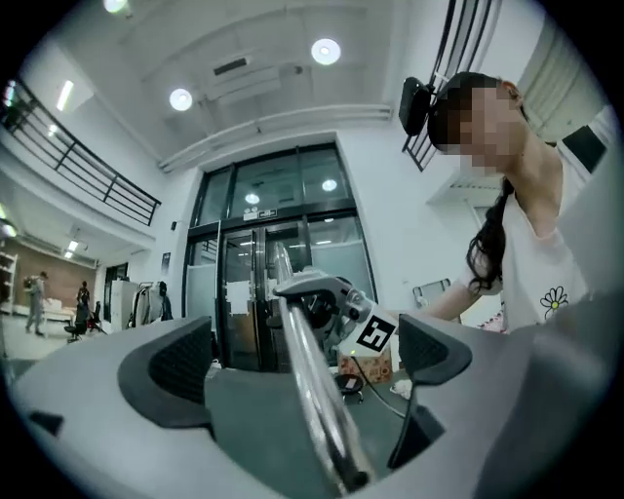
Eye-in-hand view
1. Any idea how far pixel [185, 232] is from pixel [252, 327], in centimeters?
259.1 cm
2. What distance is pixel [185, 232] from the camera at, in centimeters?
278.2 cm
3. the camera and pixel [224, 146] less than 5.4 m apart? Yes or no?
yes
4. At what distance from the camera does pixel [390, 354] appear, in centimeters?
148.6 cm
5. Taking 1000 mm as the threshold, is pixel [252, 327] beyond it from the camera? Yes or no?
yes
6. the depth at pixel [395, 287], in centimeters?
187.2 cm
